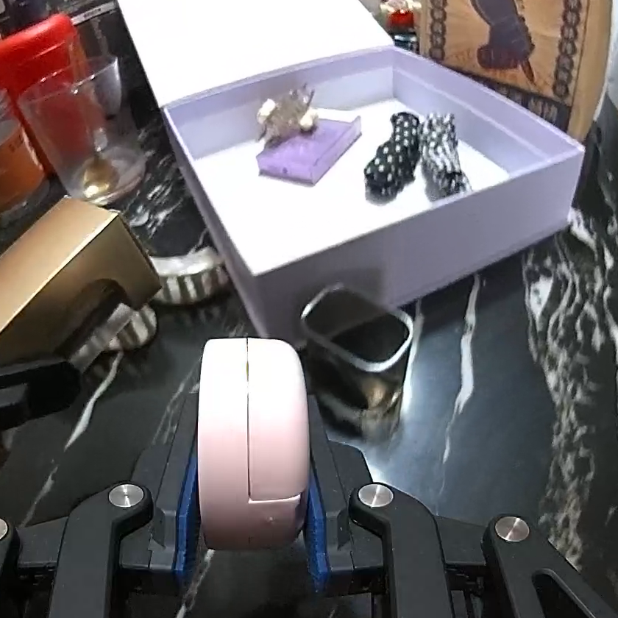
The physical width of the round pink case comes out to 2.0 cm.
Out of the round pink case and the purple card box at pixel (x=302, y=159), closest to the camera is the round pink case.
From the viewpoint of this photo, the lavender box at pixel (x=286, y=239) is 28.6 cm away.
